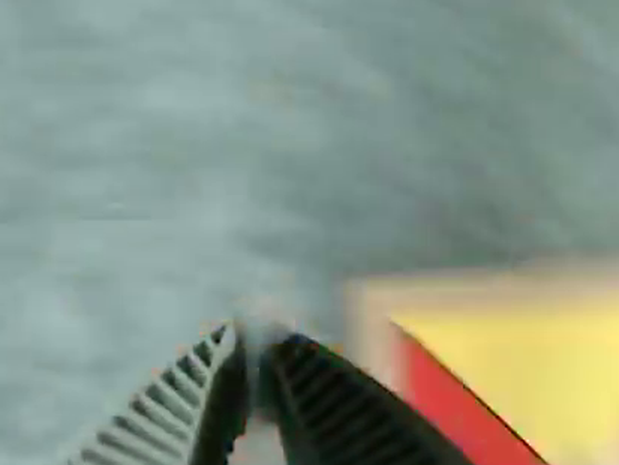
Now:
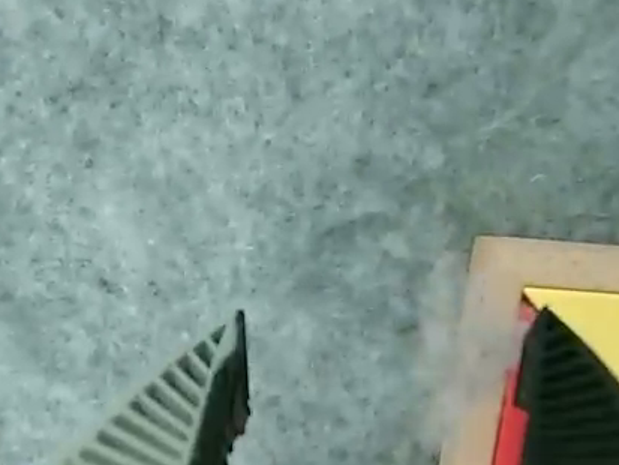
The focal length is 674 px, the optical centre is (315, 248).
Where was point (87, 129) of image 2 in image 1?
[12, 241]
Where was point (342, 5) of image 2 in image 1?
[204, 115]
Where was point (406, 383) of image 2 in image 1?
hidden
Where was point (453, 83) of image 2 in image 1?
[304, 160]
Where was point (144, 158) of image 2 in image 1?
[61, 256]
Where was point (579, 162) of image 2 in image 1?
[420, 207]
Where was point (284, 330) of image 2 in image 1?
hidden
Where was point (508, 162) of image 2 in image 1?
[362, 216]
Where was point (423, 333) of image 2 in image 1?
hidden
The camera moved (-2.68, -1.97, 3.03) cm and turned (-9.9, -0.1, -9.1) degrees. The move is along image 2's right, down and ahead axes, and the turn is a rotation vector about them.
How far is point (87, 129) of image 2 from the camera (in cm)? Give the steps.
Match in image 1: (12, 241)
Lens distortion: small
Corrected for the turn = (12, 241) rotated by (9.9, 0.1, 9.1) degrees = (21, 74)
Shift in x = 21 − 87 = -66 px
Pixels from centre = 21 − 315 = -294 px
Depth = (focal length × move right − pixels from centre × move ahead) / shift = (674 × (-2.68) − (-294) × 3.03) / (-66) = (-1806.32 − (-890.82)) / (-66) = -915.5 / (-66) = 13.9 cm
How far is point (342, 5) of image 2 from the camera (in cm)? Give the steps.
Match in image 1: (204, 115)
Lens distortion: small
Corrected for the turn = (204, 115) rotated by (9.9, 0.1, 9.1) degrees = (232, -28)
Shift in x = 232 − 342 = -110 px
Pixels from centre = 232 − 315 = -83 px
Depth = (focal length × move right − pixels from centre × move ahead) / shift = (674 × (-2.68) − (-83) × 3.03) / (-110) = (-1806.32 − (-251.49)) / (-110) = -1554.83 / (-110) = 14.1 cm
